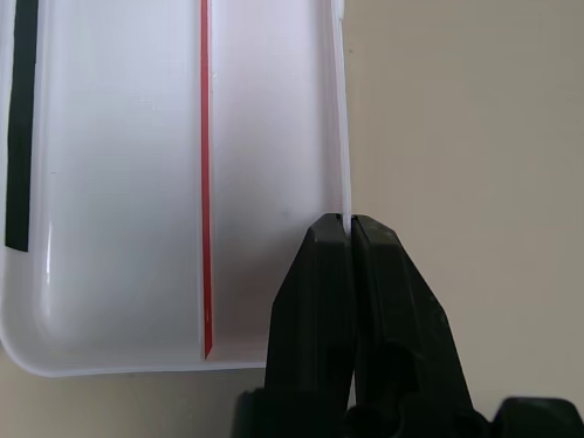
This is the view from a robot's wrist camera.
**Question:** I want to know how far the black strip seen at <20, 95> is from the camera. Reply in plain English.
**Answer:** Measured from the camera, the black strip seen at <20, 95> is 125 mm away.

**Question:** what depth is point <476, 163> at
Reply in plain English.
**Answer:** Point <476, 163> has a depth from the camera of 131 mm.

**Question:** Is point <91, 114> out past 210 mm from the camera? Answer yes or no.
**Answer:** no

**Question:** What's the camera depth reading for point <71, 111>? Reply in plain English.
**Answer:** Point <71, 111> sits 126 mm from the camera.

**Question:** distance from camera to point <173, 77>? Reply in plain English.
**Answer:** Point <173, 77> lies at roughly 128 mm from the camera.

